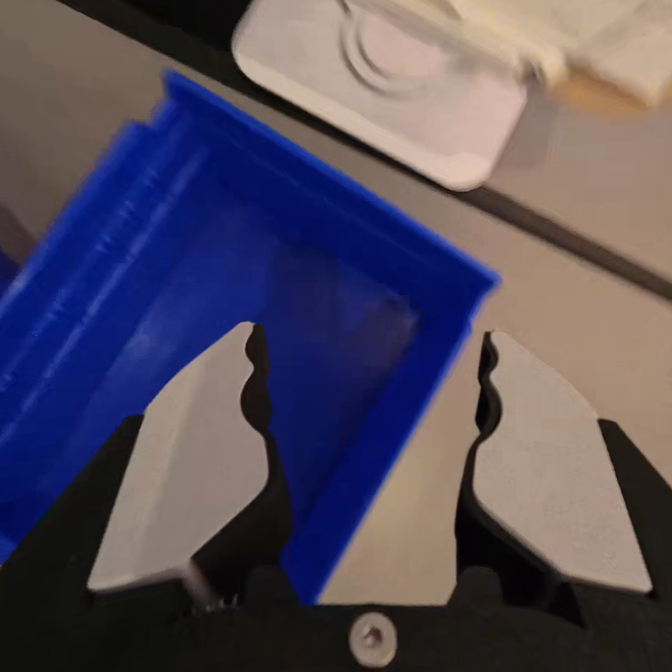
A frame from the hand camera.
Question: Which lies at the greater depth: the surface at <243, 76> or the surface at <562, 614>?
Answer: The surface at <243, 76>

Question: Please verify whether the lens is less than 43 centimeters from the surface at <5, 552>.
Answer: Yes

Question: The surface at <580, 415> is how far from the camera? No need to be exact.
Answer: 8 centimeters

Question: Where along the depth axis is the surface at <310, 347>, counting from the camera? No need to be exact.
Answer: 31 centimeters

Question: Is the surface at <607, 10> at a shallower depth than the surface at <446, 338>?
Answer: Yes

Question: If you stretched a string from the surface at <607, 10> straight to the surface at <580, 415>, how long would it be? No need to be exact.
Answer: 19 centimeters

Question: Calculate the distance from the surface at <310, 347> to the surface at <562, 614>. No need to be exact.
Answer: 27 centimeters

